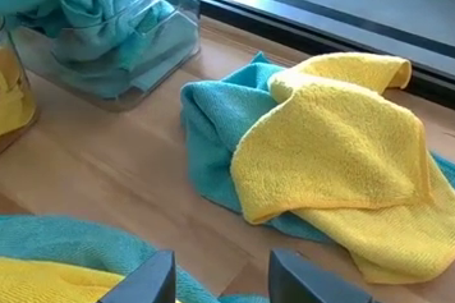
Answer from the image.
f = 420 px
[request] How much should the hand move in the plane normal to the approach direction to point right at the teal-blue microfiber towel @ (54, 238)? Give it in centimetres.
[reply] Shift 11.5 centimetres to the left and 8.9 centimetres down.
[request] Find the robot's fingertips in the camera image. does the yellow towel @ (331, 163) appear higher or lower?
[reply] The yellow towel @ (331, 163) is higher in the camera image.
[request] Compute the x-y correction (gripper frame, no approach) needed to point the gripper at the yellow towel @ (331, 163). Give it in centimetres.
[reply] Aligning the claw with the yellow towel @ (331, 163) in gripper coordinates takes 9.2 centimetres to the right and 2.8 centimetres down.
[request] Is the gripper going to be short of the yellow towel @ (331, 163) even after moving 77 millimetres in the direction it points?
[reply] yes
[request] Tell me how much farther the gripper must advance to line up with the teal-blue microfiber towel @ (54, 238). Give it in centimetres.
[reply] 19.2 centimetres more.
